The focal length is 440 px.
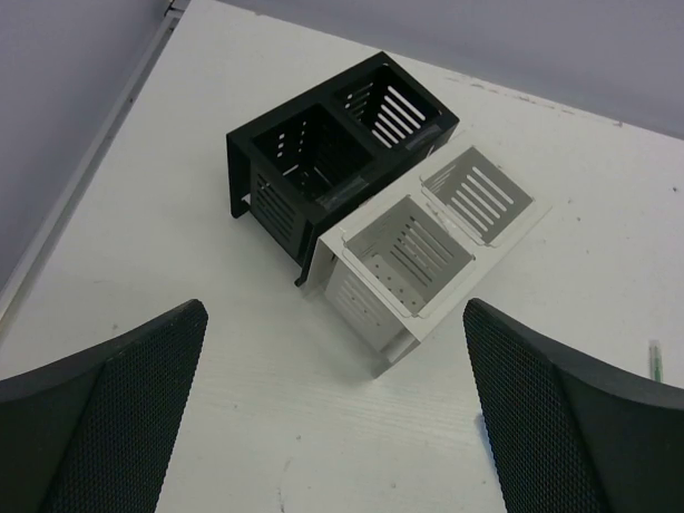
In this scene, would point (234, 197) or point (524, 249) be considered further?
point (524, 249)

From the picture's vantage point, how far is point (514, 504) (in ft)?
0.350

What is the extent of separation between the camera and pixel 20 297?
395 millimetres

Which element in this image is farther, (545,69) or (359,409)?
(545,69)

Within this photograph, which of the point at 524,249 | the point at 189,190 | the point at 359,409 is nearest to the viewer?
the point at 359,409

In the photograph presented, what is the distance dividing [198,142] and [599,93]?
59.9 cm

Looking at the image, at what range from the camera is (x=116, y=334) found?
0.390 meters

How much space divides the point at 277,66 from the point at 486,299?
15.55 inches

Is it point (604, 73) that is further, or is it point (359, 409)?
point (604, 73)

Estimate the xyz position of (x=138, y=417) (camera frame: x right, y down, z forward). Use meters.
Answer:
(-0.050, 0.039, 0.106)

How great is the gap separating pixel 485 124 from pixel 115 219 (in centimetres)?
47.5

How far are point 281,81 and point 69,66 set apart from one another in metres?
0.232

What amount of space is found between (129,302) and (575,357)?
0.398 meters

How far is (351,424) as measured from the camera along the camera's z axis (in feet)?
1.283

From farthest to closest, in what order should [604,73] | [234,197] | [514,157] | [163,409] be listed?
1. [604,73]
2. [514,157]
3. [234,197]
4. [163,409]

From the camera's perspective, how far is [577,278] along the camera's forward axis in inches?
19.97

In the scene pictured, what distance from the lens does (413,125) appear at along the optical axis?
1.427ft

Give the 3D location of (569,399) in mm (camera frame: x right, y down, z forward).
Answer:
(42, 26, 78)

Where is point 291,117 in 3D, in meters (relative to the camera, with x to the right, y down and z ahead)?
(-0.043, -0.116, 0.365)

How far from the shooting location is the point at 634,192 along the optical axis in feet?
1.934

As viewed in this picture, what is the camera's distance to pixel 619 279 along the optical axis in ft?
1.699

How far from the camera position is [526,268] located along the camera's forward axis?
500 millimetres

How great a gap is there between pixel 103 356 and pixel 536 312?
1.529 ft
